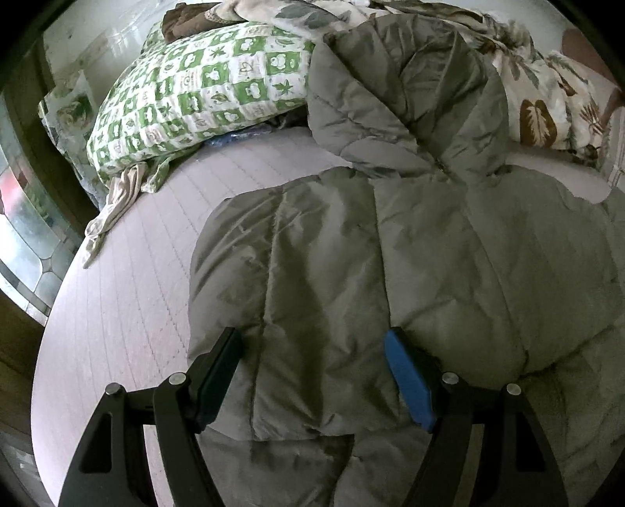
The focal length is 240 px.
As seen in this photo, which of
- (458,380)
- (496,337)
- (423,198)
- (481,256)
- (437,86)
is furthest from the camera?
(437,86)

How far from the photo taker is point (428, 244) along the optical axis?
138 millimetres

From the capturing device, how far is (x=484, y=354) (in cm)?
9.3

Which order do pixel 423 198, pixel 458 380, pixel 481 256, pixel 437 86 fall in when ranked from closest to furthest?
pixel 458 380 → pixel 481 256 → pixel 423 198 → pixel 437 86

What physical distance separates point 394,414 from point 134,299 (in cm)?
27.2

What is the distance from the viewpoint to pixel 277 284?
0.434 ft

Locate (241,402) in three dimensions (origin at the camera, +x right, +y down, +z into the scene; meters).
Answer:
(-0.036, 0.070, 0.107)

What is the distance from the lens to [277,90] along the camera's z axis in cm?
25.7

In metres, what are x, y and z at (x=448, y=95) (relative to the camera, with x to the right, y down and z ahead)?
(0.191, -0.240, 0.228)

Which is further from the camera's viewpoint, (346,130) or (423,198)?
(346,130)

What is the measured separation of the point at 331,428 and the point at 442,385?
6.1cm

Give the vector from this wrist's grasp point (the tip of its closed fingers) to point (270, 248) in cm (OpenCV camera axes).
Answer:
(-2.5, -4.7, 1.7)

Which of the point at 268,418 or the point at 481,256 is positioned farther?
the point at 481,256

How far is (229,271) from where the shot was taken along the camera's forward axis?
14.2 centimetres

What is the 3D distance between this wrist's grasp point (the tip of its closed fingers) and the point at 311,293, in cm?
2.0

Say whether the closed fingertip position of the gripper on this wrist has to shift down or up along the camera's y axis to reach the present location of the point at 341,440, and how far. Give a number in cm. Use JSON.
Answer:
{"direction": "down", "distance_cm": 5.2}

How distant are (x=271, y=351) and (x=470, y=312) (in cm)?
10.7

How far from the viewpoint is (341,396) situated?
0.10m

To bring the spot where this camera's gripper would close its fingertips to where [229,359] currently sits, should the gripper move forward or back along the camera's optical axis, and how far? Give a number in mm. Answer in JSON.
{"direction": "back", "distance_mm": 33}

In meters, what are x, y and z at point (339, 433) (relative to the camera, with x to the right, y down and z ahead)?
(0.014, 0.082, 0.098)

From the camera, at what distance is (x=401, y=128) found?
22.4 cm

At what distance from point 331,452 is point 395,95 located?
38.0cm

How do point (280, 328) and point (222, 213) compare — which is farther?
point (222, 213)

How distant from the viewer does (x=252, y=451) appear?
0.09 meters

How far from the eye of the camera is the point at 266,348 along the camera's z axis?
11.4cm

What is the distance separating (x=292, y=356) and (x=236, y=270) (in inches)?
2.46

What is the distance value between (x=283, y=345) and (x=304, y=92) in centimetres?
31.3
